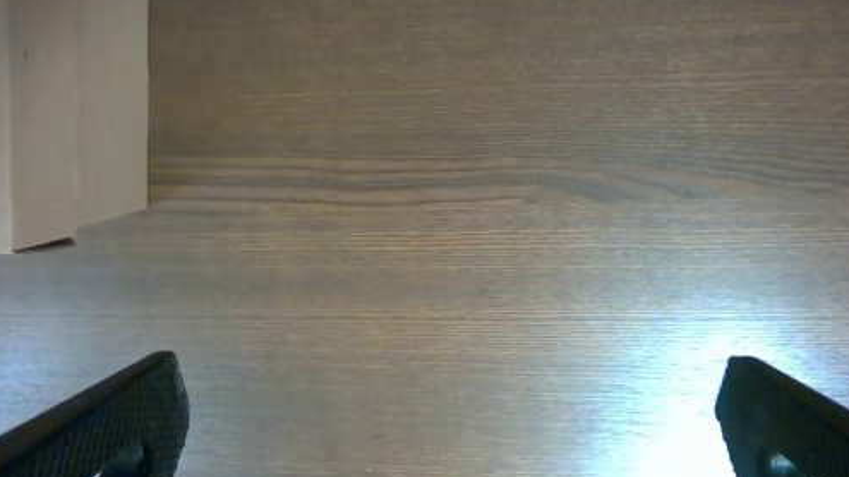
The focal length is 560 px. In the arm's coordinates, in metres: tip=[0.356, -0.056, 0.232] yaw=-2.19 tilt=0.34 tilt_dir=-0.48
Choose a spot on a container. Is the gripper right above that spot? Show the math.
Container: at (16, 93)
Spot straight below the gripper: (479, 197)
Gap right in the picture ≈ -0.205 m
Gap up in the picture ≈ 0.058 m
Picture right, in the arm's axes = (cos(yaw), sin(yaw)) = (cos(-2.19), sin(-2.19)) = (-0.580, -0.814)
Picture up, in the arm's axes = (-sin(yaw), cos(yaw)) = (0.814, -0.580)
Move = gap right · picture right + gap up · picture up = -0.205 · (-0.580, -0.814) + 0.058 · (0.814, -0.580) = (0.166, 0.133) m
Goal = tip + move = (0.356, -0.056) + (0.166, 0.133) = (0.522, 0.077) m
Distance to move = √(0.166² + 0.133²) = 0.213 m
Lined up (within 0.02 m)? 0.213 ≥ 0.02, so no
